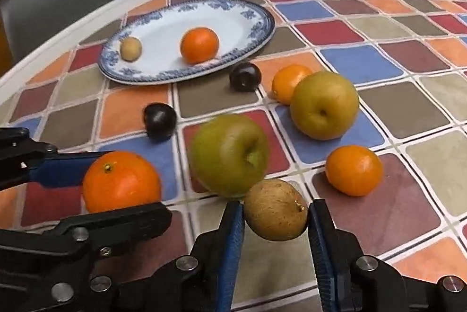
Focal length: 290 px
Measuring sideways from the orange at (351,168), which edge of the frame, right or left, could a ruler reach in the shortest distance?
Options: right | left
right
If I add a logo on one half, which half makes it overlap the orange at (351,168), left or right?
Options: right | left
right
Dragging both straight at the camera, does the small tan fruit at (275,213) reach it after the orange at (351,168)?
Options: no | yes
no
